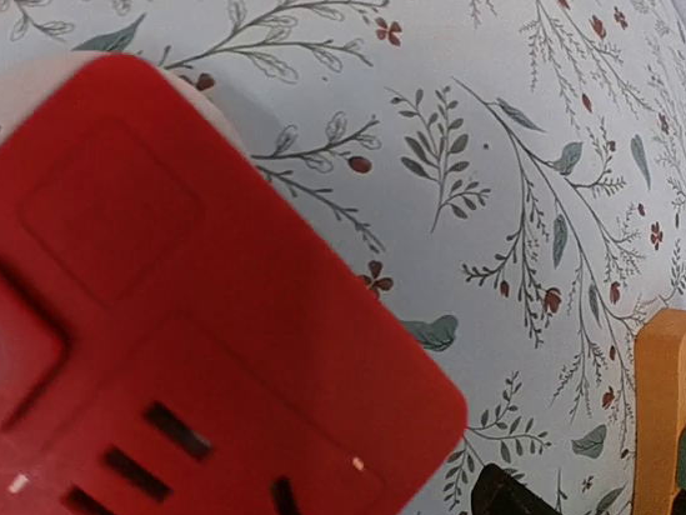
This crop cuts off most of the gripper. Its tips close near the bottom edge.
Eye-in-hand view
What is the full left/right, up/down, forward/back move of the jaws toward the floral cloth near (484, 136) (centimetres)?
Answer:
right 7.3 cm, up 7.4 cm, forward 9.5 cm
